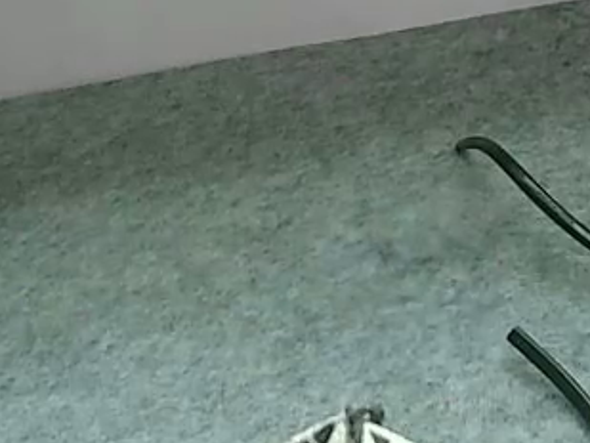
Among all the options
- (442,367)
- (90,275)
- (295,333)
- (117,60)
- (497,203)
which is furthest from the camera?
(117,60)

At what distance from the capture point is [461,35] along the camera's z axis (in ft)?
1.42

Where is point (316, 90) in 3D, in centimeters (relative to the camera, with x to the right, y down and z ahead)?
(1.1, -6.4, 43.2)

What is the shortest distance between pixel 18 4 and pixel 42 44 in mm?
24

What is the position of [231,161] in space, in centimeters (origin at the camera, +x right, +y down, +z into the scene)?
(-2.8, -2.7, 40.3)

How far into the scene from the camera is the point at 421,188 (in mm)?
341

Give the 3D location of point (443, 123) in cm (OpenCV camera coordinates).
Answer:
(6.5, -4.3, 37.4)

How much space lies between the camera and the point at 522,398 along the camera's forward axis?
24.3cm

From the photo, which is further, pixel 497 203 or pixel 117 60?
pixel 117 60

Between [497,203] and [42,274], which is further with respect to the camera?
[42,274]

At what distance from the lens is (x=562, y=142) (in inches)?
13.26

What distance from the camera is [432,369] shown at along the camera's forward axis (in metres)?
0.26

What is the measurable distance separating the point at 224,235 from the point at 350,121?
86mm

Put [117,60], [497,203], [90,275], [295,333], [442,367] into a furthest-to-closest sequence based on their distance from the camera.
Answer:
[117,60] → [90,275] → [497,203] → [295,333] → [442,367]

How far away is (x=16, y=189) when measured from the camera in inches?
17.52

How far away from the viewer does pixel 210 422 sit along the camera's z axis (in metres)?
0.28

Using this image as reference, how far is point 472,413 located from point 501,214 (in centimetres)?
9.3

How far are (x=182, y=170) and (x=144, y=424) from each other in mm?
154

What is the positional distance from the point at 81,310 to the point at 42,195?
103 mm

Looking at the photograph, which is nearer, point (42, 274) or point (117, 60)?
point (42, 274)

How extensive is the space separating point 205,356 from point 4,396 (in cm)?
7.7

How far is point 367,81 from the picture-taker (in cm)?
42.4

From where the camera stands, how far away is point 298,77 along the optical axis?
1.473 ft
